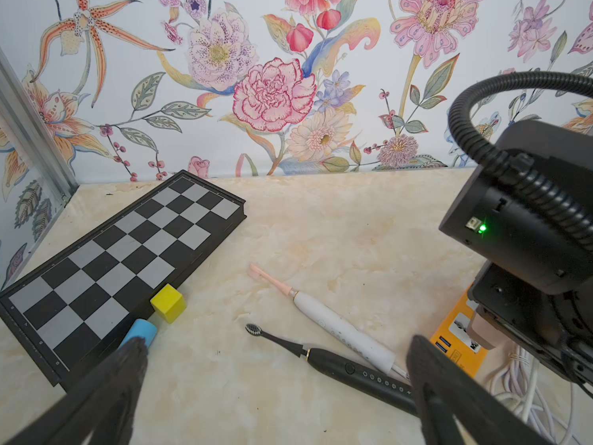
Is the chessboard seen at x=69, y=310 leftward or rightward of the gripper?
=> Left, that's it.
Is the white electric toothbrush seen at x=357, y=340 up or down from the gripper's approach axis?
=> Go down.
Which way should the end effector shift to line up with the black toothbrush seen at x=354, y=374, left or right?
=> It's right for the black toothbrush seen at x=354, y=374.
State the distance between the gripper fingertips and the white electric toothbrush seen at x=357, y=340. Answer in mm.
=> I'd put it at 267 millimeters.
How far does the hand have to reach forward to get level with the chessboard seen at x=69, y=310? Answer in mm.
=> Around 169 millimeters to go.
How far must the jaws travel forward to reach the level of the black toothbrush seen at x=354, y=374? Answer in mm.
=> Roughly 118 millimeters.
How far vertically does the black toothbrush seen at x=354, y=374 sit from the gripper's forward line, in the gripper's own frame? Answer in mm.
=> About 202 millimeters down.
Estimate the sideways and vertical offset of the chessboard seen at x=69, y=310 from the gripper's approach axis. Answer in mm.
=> Go 252 millimeters left and 167 millimeters down.
